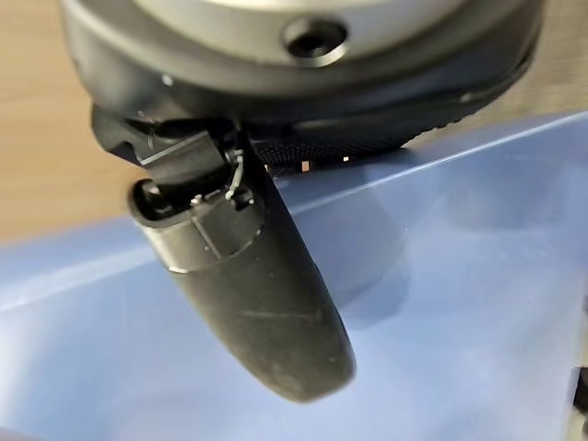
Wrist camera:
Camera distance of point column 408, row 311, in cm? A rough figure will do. 13cm
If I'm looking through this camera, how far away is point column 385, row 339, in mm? 132mm
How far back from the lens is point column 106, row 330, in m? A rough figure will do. 0.10m
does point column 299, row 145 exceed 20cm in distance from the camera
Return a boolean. false
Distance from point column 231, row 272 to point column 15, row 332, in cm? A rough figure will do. 8cm
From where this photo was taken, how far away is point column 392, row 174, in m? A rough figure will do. 0.10m
